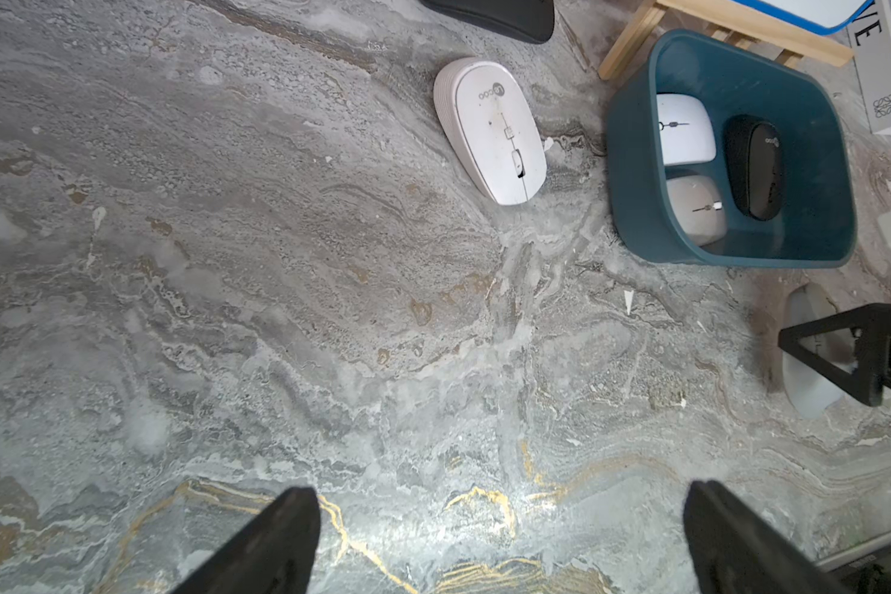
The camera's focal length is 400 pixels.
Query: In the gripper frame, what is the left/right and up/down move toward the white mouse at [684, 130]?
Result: 5.9 inches to the right and 1.2 inches up to line up with the white mouse at [684, 130].
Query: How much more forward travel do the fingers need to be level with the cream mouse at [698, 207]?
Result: 9.9 inches or so.
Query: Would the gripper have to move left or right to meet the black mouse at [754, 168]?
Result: From what I can see, right.
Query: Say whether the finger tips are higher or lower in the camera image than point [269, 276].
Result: The finger tips are lower in the camera image.
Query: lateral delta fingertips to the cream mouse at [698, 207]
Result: Roughly 6.3 inches to the right for the cream mouse at [698, 207].
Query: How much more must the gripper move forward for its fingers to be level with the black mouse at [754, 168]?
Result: Roughly 12.1 inches.
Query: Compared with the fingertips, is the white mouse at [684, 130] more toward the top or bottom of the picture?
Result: The white mouse at [684, 130] is closer to the top edge than the fingertips.
